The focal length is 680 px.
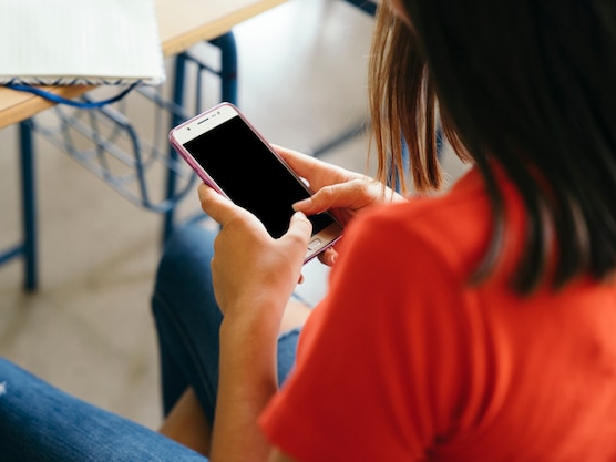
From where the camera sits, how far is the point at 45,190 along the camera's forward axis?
5.15 feet

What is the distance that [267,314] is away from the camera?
0.58 metres

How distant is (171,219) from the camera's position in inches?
57.3

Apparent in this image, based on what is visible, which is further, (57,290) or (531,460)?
(57,290)

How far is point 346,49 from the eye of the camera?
211 cm

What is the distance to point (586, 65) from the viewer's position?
388mm

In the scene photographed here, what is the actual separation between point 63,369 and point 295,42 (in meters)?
1.25

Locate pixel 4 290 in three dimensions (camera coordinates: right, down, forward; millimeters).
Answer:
(-619, 122, 1378)

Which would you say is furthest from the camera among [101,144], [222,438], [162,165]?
[162,165]

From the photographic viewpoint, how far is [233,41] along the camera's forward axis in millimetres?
922

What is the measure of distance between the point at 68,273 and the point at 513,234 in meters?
1.24

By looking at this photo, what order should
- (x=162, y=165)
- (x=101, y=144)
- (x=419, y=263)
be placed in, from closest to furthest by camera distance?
(x=419, y=263)
(x=101, y=144)
(x=162, y=165)

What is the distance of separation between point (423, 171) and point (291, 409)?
15.2 inches

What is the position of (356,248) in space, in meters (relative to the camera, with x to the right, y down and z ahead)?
(0.03, 0.01, 0.37)

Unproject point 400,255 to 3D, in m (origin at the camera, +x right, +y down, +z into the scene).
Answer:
(0.05, 0.01, 0.35)

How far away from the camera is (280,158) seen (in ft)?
2.53

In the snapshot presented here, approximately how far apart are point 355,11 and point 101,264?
1.29 metres

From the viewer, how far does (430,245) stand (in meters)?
0.34

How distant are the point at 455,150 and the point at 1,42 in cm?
50

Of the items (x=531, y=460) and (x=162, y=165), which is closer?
(x=531, y=460)

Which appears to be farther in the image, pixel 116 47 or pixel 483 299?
pixel 116 47

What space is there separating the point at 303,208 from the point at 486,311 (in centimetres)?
38

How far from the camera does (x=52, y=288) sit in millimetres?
1401
